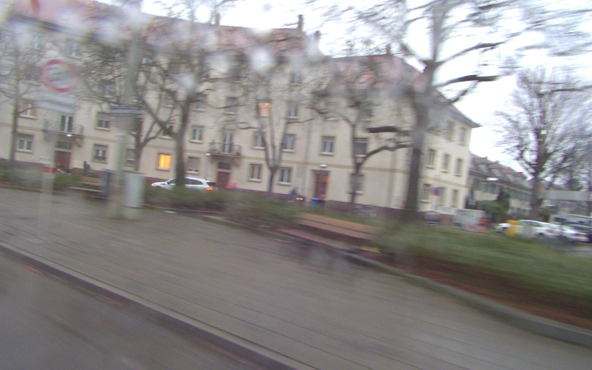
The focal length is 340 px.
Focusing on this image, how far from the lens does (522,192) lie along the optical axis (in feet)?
191

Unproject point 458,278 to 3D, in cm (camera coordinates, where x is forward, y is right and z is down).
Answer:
(560, 267, 149)

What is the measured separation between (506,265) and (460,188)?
32.0 meters

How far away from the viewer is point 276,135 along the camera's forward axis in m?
32.1

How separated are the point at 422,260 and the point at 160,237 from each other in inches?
216

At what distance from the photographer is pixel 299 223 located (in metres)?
8.91

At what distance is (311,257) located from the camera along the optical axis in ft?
23.2

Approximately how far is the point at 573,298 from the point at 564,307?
12.5 inches

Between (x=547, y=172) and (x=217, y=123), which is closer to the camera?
(x=217, y=123)

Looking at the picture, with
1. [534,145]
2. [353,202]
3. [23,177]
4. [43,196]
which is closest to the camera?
[43,196]

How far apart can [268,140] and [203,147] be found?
6600 mm

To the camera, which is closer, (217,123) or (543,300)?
(543,300)

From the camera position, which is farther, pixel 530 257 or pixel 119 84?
pixel 119 84

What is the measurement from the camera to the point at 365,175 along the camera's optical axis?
94.7ft

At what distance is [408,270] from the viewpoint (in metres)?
6.20

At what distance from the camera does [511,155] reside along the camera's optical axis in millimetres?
40709

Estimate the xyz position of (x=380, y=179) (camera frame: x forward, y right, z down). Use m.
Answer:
(28.23, 7.01, -0.40)

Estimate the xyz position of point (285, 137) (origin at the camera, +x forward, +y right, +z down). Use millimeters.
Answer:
(27512, -861, -3707)

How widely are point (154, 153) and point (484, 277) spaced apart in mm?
32593

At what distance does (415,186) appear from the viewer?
1155 centimetres

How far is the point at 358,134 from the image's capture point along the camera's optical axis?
96.5 feet

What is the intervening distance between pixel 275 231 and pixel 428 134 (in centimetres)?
625

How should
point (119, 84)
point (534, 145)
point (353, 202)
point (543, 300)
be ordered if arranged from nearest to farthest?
point (543, 300)
point (119, 84)
point (353, 202)
point (534, 145)
